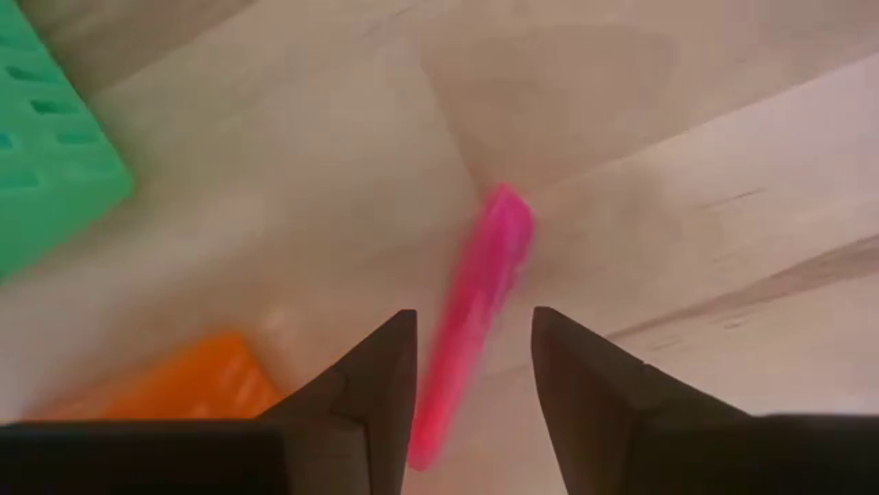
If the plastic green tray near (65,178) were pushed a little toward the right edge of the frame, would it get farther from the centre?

no

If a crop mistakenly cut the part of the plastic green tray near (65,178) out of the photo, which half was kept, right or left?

right

